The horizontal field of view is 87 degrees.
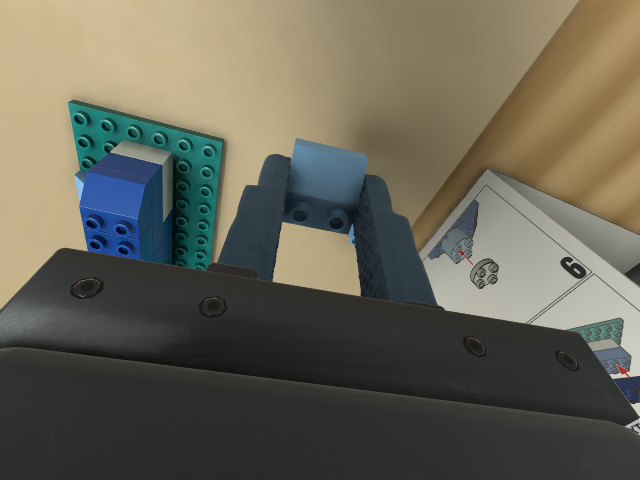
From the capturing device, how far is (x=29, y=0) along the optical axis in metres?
0.182

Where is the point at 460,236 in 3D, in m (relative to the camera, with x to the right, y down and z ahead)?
(0.112, -0.003, 0.267)

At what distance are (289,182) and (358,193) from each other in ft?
0.097

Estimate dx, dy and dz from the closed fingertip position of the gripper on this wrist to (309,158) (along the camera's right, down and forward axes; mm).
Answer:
(-6, -9, -11)

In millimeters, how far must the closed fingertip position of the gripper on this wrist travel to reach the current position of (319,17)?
105

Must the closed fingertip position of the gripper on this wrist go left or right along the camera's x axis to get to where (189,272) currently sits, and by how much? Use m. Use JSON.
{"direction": "left", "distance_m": 0.026}

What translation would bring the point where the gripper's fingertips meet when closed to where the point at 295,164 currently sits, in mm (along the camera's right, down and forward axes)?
(-11, -6, -12)

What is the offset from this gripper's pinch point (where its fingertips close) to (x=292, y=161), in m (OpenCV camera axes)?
(-0.013, -0.008, -0.012)

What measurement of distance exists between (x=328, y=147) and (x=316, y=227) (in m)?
0.035

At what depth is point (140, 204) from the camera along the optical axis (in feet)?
0.636

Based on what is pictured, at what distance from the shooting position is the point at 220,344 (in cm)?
5.4

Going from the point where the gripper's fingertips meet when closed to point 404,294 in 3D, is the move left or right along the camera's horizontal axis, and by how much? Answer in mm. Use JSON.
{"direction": "right", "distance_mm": 22}

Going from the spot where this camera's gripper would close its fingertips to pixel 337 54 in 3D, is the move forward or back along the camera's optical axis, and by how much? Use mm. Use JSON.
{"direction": "forward", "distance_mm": 47}

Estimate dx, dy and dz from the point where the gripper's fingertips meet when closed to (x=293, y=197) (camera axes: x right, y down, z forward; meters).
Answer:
(-0.012, 0.007, -0.010)

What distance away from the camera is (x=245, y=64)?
0.201m

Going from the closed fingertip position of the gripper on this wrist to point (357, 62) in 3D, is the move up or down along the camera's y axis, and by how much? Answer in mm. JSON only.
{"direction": "up", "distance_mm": 81}

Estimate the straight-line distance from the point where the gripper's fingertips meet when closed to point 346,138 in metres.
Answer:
0.092

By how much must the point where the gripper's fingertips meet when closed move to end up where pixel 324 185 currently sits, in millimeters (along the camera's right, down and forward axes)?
(1, 2, -10)

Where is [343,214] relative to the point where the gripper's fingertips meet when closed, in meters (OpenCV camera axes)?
(0.009, 0.014, -0.008)

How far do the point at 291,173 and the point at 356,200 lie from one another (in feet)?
0.097
